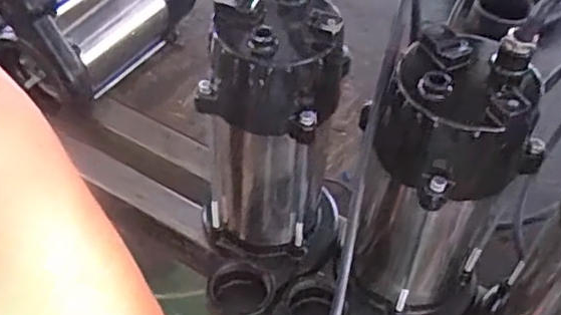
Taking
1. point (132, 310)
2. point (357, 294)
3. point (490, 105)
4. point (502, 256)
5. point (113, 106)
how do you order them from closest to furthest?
point (132, 310) → point (490, 105) → point (357, 294) → point (502, 256) → point (113, 106)

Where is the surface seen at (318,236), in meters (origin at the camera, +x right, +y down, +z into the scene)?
(0.033, 0.069, 0.561)

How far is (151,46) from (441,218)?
0.458 metres

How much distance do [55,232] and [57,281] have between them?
0.023 metres

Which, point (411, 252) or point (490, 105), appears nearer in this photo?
point (490, 105)

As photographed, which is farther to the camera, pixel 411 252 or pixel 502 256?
pixel 502 256

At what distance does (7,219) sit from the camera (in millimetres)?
261

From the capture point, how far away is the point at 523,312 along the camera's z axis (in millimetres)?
503

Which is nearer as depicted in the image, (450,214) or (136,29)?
(450,214)

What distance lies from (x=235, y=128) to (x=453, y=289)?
230mm

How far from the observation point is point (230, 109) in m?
0.434

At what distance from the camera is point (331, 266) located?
0.554 meters

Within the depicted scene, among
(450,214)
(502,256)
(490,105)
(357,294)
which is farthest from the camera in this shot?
(502,256)

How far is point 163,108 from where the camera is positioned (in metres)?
0.701

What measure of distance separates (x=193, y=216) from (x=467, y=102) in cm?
30.5

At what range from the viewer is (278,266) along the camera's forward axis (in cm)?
54.2

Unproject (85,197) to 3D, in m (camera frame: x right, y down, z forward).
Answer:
(-0.090, 0.018, 0.289)

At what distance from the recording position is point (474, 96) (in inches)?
15.29

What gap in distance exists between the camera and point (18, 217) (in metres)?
0.263

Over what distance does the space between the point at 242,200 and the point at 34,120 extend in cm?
25.7

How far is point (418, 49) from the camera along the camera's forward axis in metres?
0.421

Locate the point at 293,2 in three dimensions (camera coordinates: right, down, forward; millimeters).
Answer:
(8, -103, 439)

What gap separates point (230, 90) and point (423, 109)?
0.403ft
